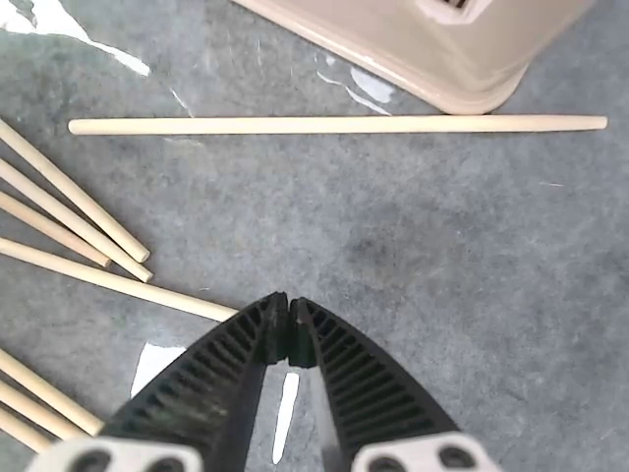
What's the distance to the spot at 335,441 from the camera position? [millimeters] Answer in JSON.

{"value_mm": 81}

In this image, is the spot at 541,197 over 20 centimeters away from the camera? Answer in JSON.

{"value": false}

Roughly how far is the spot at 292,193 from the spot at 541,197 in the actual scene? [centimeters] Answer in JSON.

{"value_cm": 8.9}

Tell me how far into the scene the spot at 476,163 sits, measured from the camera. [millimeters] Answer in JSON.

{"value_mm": 160}

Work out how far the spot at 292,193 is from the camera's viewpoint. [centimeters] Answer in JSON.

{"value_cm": 16.8}

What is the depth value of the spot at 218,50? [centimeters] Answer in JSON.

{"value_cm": 17.1}

